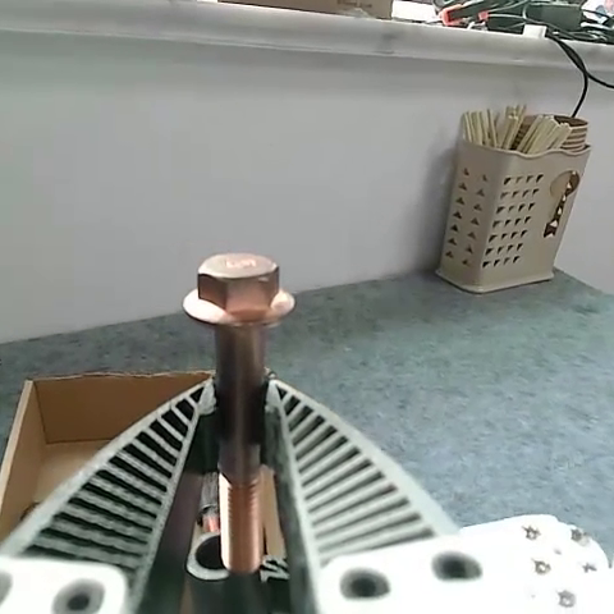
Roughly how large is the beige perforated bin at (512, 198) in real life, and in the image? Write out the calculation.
True span ~ 15.8 cm
Edges: (500, 288), (523, 154)
Span in pixels = sqrt((523 - 500)**2 + (288 - 154)**2) = 136 px
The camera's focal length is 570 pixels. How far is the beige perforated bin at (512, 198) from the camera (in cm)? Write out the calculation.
Depth = focal length * true span / span in pixels = 570 * 15.8 / 136 = 66.2 cm
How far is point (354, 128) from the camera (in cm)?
57.2
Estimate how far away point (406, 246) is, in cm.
67.9
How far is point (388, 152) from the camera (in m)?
0.606
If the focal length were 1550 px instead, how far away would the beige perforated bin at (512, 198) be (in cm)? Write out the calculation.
Depth = focal length * true span / span in pixels = 1550 * 15.8 / 136 = 180.1 cm
